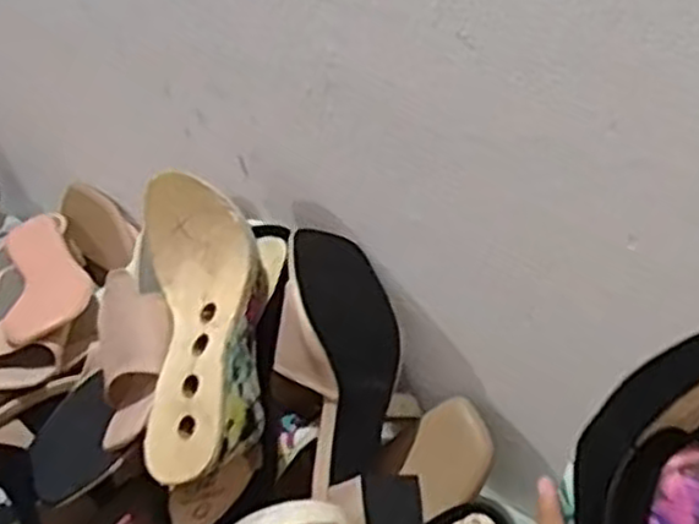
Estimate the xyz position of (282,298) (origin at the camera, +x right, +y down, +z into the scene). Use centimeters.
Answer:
(-5.0, 2.7, 63.5)

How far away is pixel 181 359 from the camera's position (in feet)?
1.955

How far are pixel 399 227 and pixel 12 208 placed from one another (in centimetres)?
64.0

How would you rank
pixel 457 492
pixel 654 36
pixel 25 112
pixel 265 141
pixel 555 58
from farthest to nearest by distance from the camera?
pixel 25 112 → pixel 265 141 → pixel 457 492 → pixel 555 58 → pixel 654 36

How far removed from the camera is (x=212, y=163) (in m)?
0.777

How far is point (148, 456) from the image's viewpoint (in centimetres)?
56.8

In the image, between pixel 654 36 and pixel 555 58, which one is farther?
pixel 555 58

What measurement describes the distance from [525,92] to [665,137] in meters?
0.087

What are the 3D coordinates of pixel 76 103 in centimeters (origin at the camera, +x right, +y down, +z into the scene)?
(-29.8, -17.3, 94.2)

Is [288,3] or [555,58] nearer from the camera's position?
[555,58]

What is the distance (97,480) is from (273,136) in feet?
0.983

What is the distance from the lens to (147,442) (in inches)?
22.55

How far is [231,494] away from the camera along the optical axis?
59.2 centimetres

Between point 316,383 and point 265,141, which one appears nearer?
point 316,383

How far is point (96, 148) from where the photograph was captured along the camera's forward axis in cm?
96.3

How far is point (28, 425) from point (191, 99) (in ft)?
1.019

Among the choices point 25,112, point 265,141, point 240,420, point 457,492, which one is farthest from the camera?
point 25,112

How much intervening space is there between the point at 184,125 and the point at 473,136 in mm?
317

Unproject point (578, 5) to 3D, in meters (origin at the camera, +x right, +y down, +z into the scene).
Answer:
(0.123, -0.137, 0.458)

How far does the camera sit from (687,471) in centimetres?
39.4

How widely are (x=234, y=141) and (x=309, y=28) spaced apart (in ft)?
0.522

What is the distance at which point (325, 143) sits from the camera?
66.0 cm

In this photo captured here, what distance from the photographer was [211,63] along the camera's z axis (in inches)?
27.65
